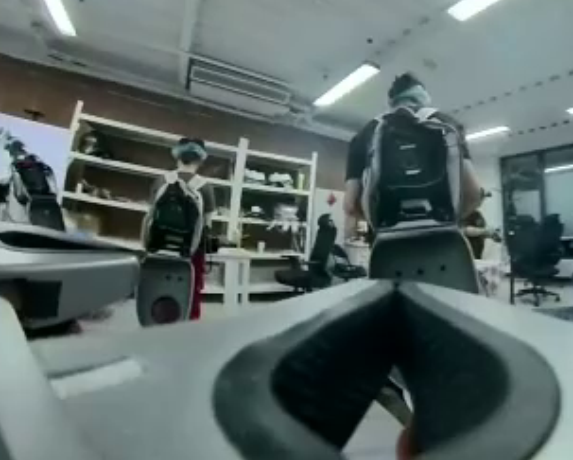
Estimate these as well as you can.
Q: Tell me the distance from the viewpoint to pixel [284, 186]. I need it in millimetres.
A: Approximately 4041mm.
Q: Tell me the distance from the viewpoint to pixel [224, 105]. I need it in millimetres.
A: Approximately 4148mm.
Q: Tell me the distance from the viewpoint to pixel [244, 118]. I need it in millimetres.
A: Approximately 4368mm.
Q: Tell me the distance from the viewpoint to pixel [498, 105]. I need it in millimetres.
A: Approximately 3119mm.
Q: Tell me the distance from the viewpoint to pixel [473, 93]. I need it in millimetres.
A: Approximately 3002mm.
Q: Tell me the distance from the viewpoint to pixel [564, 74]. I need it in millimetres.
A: Approximately 1914mm.
